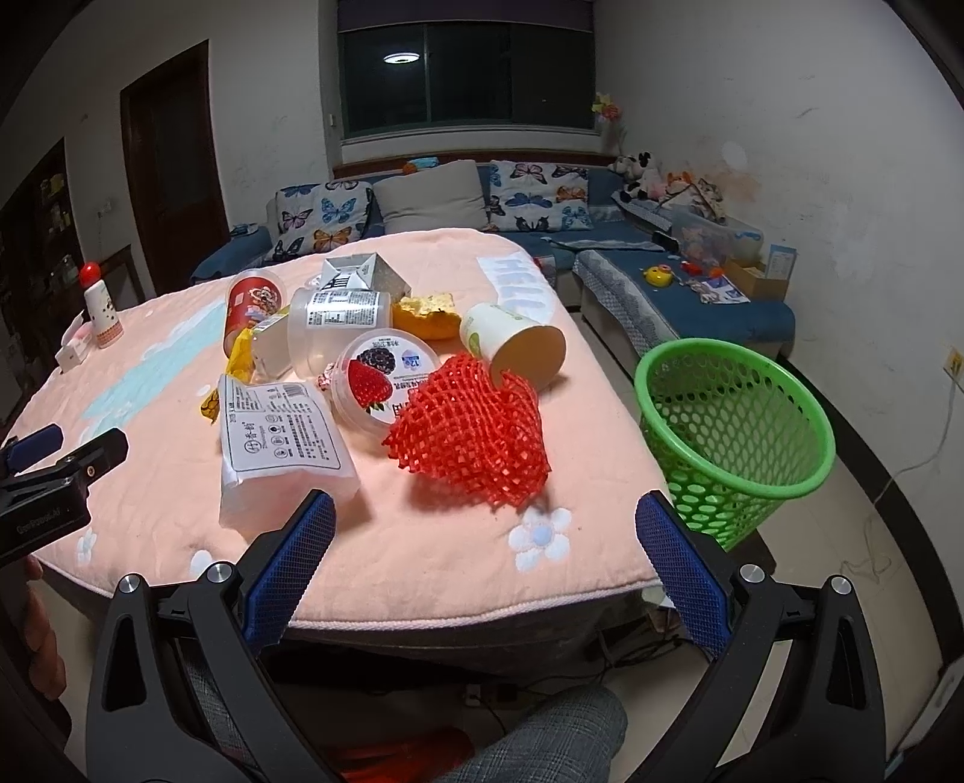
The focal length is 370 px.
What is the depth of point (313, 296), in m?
0.307
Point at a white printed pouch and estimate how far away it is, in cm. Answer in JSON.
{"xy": [279, 445], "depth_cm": 18.8}
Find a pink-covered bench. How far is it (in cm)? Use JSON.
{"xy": [421, 579], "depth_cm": 19.3}
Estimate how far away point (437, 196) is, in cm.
188.4
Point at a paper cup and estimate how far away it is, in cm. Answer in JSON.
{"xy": [516, 345], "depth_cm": 28.6}
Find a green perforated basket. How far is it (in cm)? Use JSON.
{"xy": [731, 434], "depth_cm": 47.5}
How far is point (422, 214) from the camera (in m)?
1.896
